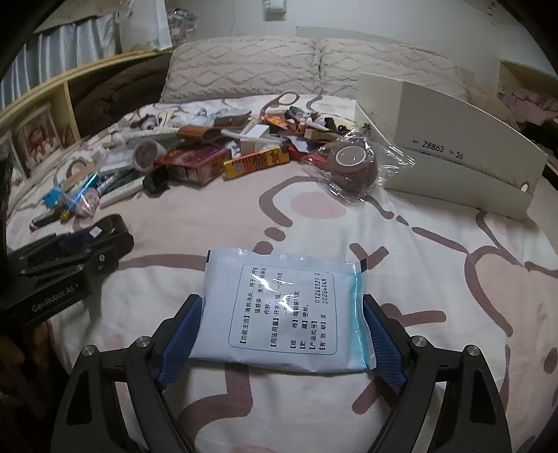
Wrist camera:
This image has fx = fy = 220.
<question>Check whether the distance from the camera to the surface at [290, 64] exceeds 30 cm.
Options: Yes | No</question>
<answer>Yes</answer>
<question>Check whether the distance from the camera to the surface at [390, 70] exceeds 100 cm.
Options: No | Yes</question>
<answer>No</answer>
<question>Check whether the distance from the camera to the surface at [294, 260] exceeds 21 cm.
Options: No | Yes</question>
<answer>No</answer>
<question>Check whether the distance from the camera to the surface at [240, 59] exceeds 30 cm.
Options: Yes | No</question>
<answer>Yes</answer>
